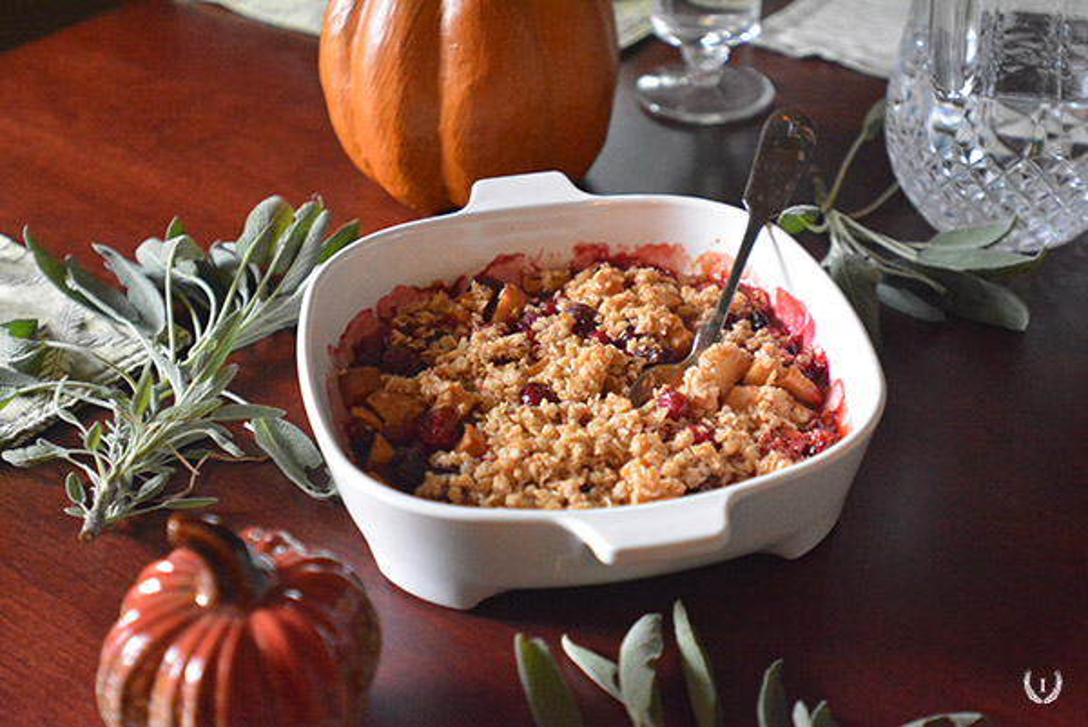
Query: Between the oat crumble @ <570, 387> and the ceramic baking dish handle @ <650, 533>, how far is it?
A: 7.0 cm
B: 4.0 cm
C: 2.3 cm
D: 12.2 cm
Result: D
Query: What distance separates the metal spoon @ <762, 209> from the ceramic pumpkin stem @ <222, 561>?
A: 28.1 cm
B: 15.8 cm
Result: A
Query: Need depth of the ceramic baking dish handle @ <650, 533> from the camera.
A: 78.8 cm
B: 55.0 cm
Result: B
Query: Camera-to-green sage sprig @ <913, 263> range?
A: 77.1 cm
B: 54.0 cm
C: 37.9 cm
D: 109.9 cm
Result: A
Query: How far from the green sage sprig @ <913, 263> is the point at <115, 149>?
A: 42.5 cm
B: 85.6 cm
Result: A
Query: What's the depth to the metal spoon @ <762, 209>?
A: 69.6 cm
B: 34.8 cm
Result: A
